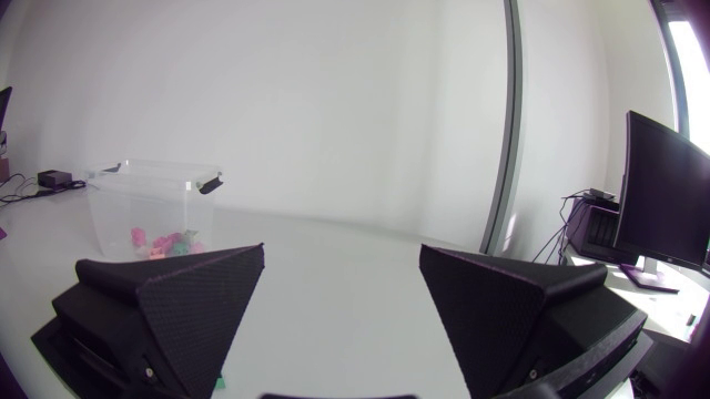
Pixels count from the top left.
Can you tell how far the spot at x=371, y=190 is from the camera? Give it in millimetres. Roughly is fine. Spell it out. Eight hundred twenty-eight millimetres
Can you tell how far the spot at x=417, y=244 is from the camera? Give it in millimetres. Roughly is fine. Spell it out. Six hundred eighty-three millimetres
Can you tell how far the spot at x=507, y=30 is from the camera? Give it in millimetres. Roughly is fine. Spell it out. Five hundred forty-two millimetres
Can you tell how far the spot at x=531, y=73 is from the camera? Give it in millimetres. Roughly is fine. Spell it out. Eight hundred sixteen millimetres
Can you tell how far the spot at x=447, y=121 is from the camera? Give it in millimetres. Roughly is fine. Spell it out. Eight hundred thirteen millimetres
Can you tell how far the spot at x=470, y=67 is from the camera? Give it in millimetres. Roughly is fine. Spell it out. Seven hundred eighty-four millimetres
